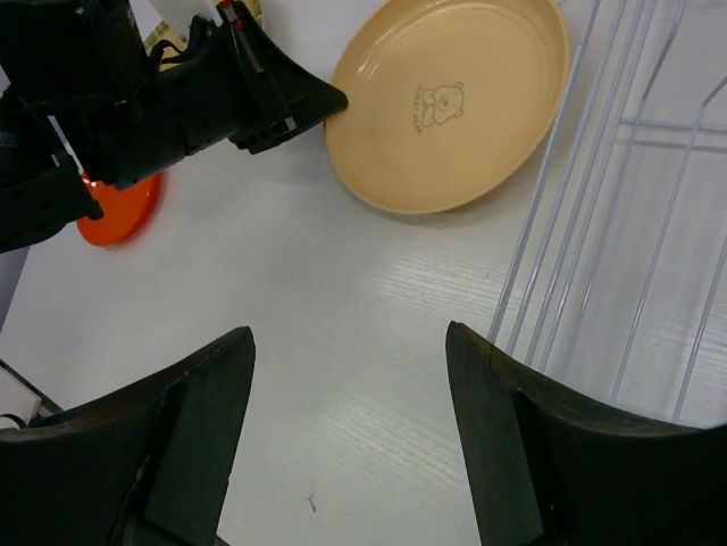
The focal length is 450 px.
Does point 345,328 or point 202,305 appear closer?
point 345,328

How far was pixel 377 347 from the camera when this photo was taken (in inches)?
14.00

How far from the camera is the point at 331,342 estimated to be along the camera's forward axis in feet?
1.237

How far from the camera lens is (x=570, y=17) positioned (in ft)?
1.086

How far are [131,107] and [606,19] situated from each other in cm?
32.6

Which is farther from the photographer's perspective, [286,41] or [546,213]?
[286,41]

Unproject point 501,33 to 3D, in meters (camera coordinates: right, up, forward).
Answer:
(0.107, 0.191, 0.350)

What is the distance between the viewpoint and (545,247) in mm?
306

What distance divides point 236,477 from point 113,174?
230 millimetres

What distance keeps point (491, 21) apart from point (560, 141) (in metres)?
0.121

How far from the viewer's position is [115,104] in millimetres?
256

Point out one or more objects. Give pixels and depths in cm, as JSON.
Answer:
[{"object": "orange-red plate", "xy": [114, 216], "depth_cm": 54.7}]

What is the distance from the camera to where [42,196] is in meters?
0.253

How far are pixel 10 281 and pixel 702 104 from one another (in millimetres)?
828

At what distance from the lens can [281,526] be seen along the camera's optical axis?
36.7 cm

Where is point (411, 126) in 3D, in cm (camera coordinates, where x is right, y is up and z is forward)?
(3.9, 12.5, 37.6)

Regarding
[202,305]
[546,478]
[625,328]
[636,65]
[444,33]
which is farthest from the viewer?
[202,305]

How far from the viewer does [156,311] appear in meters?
0.490
